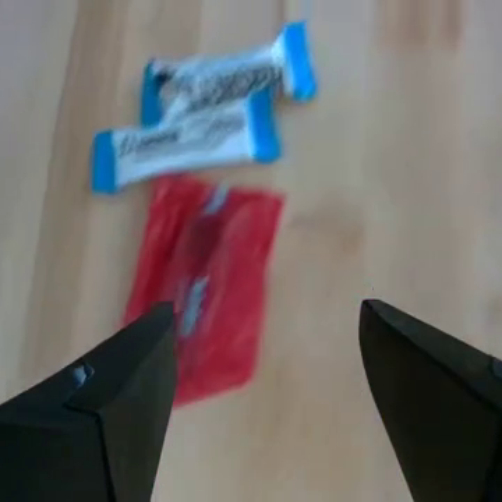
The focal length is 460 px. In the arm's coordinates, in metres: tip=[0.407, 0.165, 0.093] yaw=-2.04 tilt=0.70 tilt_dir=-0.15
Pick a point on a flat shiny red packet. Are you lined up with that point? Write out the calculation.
Flat shiny red packet: pixel (202, 285)
Spot straight below the gripper: (317, 354)
Offset right in the picture ≈ -0.048 m
Offset up in the picture ≈ 0.031 m
Picture right, in the arm's axes = (cos(yaw), sin(yaw)) = (cos(-2.04), sin(-2.04)) = (-0.452, -0.892)
Picture up, in the arm's axes = (-sin(yaw), cos(yaw)) = (0.892, -0.452)
Move = offset right × picture right + offset up × picture up = -0.048 × (-0.452, -0.892) + 0.031 × (0.892, -0.452) = (0.049, 0.029) m
New position = tip + move = (0.407, 0.165) + (0.049, 0.029) = (0.456, 0.194) m
Distance to move = √(0.049² + 0.029²) = 0.057 m
Lined up (within 0.02 m)? 0.057 ≥ 0.02, so no
